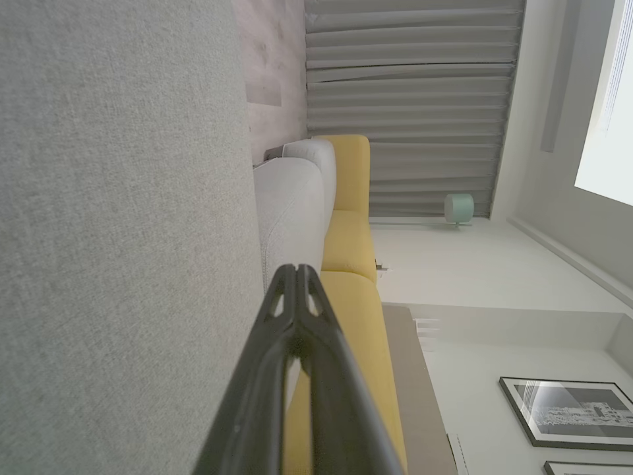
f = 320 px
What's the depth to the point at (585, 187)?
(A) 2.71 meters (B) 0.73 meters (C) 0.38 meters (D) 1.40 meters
(A) 2.71 meters
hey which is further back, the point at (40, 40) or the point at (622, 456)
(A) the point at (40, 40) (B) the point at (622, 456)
(B) the point at (622, 456)
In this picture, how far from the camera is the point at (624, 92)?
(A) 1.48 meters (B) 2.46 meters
(B) 2.46 meters
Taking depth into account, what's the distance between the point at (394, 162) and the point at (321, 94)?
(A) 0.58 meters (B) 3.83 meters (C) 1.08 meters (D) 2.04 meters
(C) 1.08 meters
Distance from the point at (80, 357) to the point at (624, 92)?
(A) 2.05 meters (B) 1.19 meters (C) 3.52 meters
(C) 3.52 meters
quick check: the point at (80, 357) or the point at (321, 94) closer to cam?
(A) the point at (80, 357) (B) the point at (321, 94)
(A) the point at (80, 357)
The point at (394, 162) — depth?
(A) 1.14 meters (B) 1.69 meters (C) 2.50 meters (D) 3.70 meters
(D) 3.70 meters
